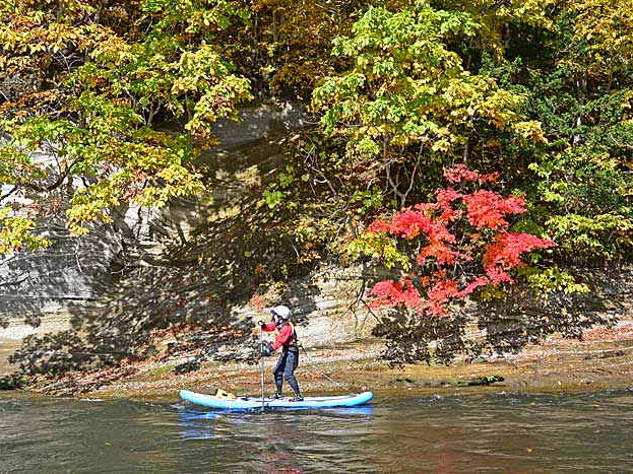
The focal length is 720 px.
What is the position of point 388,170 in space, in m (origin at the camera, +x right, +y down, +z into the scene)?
(1.67, -1.56, 16.68)

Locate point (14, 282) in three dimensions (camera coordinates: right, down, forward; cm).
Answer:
(-717, 109, 1705)

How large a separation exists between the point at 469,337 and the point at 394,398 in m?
3.36

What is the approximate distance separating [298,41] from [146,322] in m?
8.53

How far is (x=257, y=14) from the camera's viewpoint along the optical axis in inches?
819

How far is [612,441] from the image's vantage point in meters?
8.50

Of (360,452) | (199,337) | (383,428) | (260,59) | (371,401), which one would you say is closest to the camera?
(360,452)

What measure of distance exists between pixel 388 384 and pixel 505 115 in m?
5.94

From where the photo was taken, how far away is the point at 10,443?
933 centimetres

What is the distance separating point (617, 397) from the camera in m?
12.2

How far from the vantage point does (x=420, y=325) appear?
16.0 meters

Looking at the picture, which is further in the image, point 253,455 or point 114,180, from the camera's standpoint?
point 114,180

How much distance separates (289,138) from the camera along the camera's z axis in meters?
20.5

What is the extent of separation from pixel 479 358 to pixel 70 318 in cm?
945

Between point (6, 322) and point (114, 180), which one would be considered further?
point (6, 322)

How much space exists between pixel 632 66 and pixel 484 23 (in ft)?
11.8

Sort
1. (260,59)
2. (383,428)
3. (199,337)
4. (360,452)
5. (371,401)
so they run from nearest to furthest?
(360,452), (383,428), (371,401), (199,337), (260,59)

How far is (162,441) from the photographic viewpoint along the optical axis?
30.6 ft

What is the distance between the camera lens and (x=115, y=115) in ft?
45.6

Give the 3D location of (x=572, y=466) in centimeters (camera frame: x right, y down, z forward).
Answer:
(261, 234, 733)

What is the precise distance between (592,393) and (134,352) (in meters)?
9.68

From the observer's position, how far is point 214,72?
561 inches

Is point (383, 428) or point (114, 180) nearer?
point (383, 428)
